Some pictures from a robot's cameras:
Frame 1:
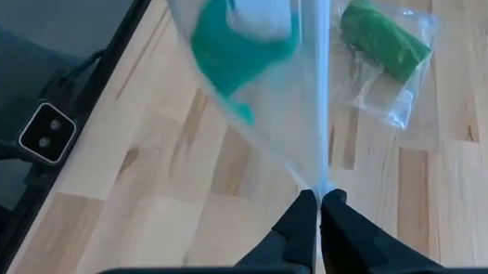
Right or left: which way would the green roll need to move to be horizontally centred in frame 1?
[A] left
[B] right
A
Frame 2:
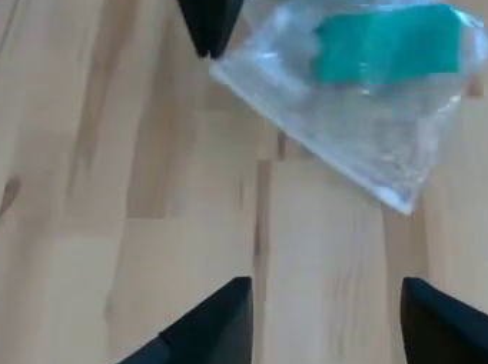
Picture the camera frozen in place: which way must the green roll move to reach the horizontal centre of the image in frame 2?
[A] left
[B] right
A
